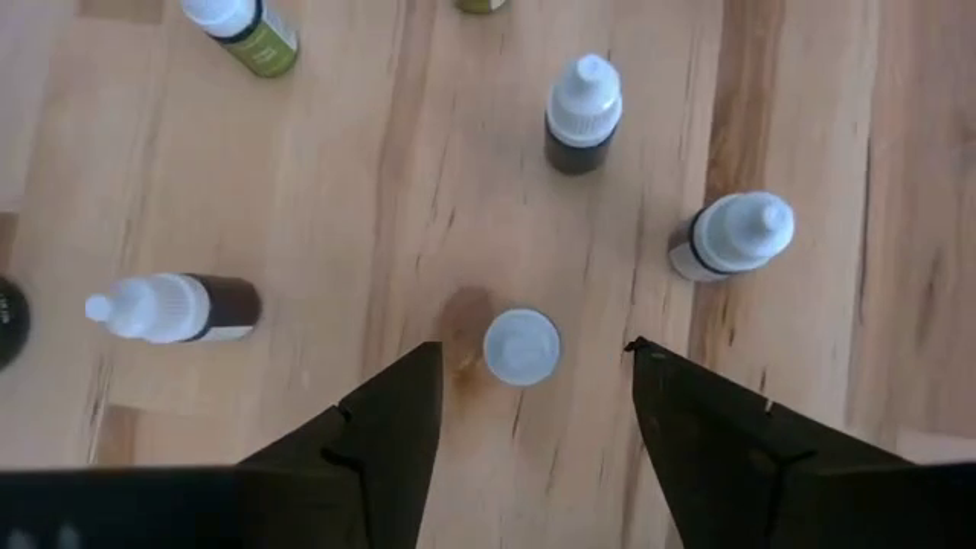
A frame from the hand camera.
If x-coordinates increased from the right edge toward the left edge, would the dark bottle at <584, 109> have a higher x-coordinate than the small bottle at <168, 307>?
[a] no
[b] yes
a
Would moving the small bottle at <168, 307> a bit to the right, as the camera sees it, bring it sideways closer to the dark bottle at <584, 109>?
[a] yes
[b] no
a
In top-left-origin pixel coordinates, would checking whether the y of the small bottle at <168, 307> is below the y of the dark bottle at <584, 109> numerically return true?
[a] no
[b] yes
a
Printing this photo line by line beginning at the top, would the dark bottle at <584, 109> start printing later than the small bottle at <168, 307>?
[a] no
[b] yes
a
